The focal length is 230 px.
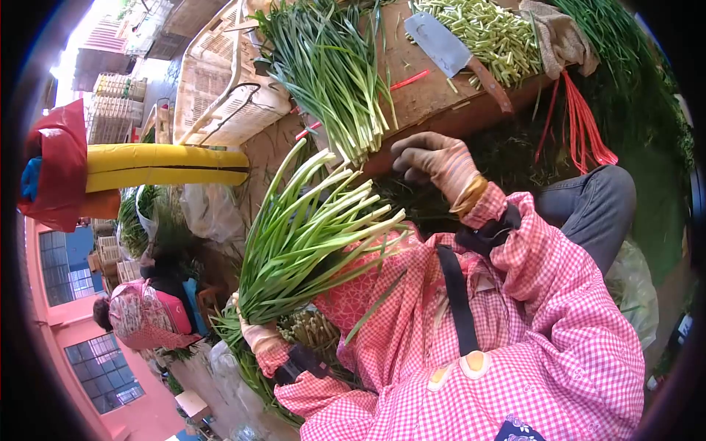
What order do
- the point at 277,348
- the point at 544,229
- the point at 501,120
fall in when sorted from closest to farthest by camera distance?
the point at 544,229 < the point at 277,348 < the point at 501,120

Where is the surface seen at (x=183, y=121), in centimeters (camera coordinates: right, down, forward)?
(-76.1, -42.7, 67.8)

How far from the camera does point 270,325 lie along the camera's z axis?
355mm

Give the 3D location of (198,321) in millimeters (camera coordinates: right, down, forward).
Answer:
(-874, 543, 900)

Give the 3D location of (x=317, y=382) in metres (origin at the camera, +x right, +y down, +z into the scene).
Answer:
(-0.069, 0.260, 0.291)

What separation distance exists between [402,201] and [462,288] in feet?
1.119

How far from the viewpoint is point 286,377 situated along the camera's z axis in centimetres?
29.6

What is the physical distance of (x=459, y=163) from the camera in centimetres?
24.2

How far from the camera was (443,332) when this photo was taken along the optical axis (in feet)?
0.914

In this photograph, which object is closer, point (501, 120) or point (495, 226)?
point (495, 226)

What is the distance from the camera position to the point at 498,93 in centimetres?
29.3

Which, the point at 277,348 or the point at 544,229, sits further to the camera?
the point at 277,348

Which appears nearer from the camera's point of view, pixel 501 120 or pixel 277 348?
pixel 277 348

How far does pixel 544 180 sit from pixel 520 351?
25.32 inches

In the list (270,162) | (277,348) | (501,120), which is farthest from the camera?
(270,162)

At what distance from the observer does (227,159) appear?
0.828 m

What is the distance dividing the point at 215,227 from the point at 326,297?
0.892 m

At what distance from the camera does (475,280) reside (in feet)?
0.975

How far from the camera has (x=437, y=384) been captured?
0.597 feet

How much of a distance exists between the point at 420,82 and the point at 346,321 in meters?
0.456

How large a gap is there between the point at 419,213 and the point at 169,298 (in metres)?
1.168

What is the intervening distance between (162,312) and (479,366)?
1238 mm

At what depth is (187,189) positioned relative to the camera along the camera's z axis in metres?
0.839
